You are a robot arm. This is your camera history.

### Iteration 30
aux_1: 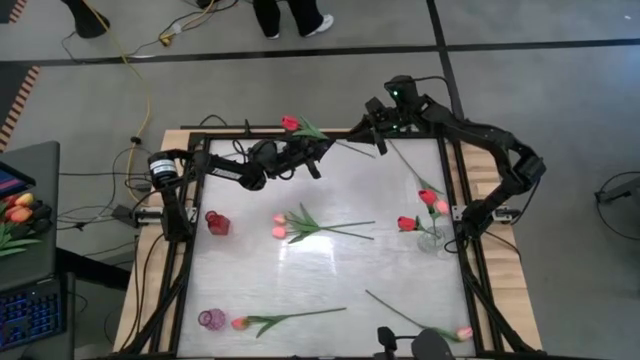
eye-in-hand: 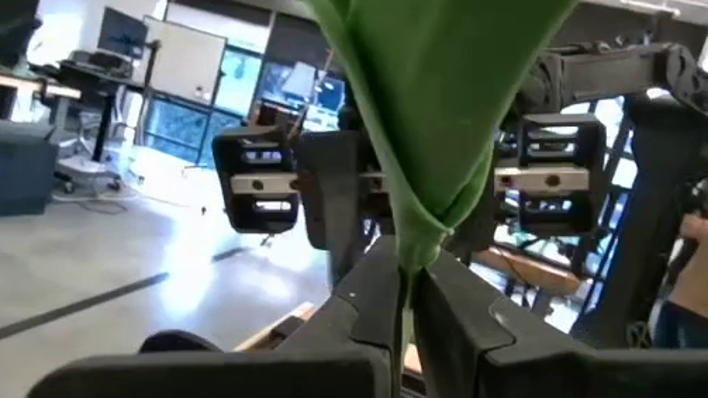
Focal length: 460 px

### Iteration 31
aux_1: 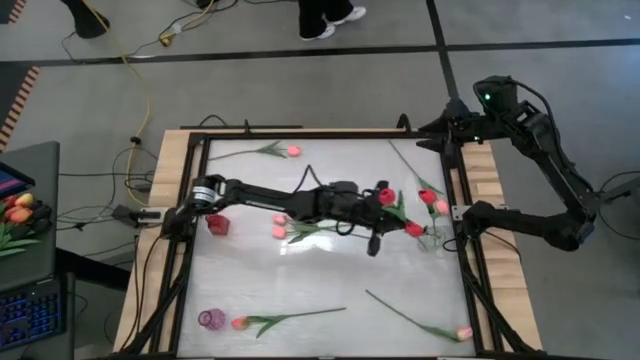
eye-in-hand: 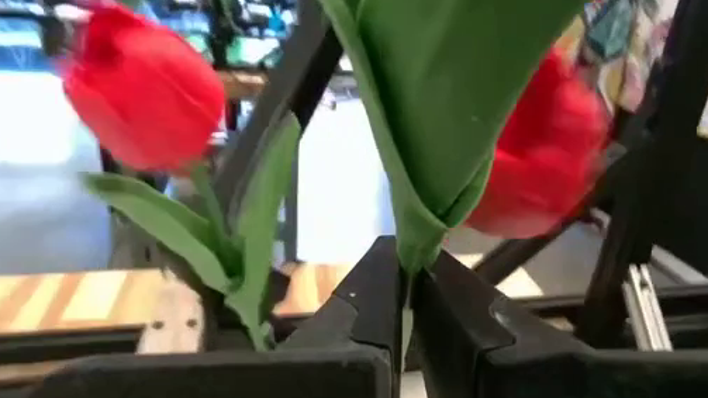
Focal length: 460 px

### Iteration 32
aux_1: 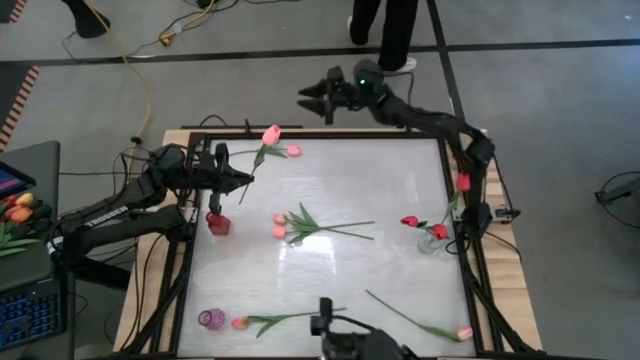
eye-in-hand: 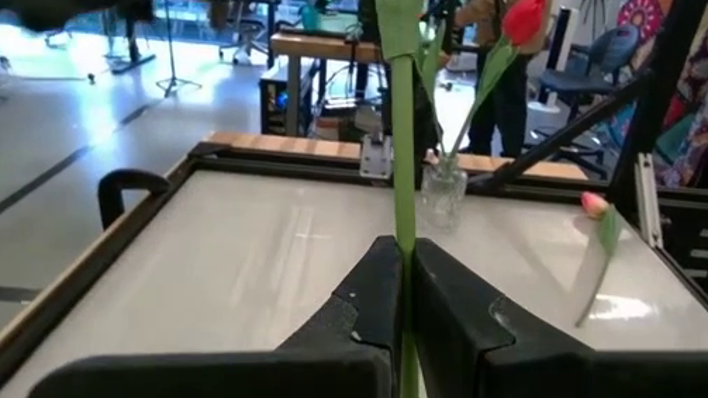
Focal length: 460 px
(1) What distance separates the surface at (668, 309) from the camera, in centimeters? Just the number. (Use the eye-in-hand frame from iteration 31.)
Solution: 51
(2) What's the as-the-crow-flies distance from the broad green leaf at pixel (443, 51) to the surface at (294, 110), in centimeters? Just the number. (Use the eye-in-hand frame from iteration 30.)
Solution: 443
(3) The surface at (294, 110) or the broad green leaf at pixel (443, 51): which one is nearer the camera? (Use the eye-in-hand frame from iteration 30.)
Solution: broad green leaf at pixel (443, 51)
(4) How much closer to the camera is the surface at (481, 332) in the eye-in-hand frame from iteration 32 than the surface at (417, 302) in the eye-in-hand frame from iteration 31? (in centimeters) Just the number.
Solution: 3
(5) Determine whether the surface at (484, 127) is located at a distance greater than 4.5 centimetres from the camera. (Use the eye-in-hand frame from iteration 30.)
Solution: Yes.
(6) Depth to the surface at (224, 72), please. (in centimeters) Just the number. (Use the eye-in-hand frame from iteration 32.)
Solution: 433
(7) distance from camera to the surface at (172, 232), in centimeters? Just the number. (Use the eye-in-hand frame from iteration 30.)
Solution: 338
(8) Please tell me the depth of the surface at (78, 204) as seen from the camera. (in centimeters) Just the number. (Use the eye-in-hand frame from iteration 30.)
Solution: 340
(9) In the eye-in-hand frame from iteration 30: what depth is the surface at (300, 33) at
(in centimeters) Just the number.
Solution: 475
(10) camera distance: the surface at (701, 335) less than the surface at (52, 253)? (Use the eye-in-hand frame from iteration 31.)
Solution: Yes.
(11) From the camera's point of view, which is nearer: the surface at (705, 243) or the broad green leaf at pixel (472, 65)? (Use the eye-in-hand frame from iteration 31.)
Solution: broad green leaf at pixel (472, 65)
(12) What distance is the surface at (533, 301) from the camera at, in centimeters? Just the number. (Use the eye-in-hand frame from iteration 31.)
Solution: 50
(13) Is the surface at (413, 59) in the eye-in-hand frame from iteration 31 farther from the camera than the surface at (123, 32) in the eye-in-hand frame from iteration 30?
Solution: No.
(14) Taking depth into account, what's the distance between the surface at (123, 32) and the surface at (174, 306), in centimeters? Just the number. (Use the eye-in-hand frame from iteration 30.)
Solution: 232
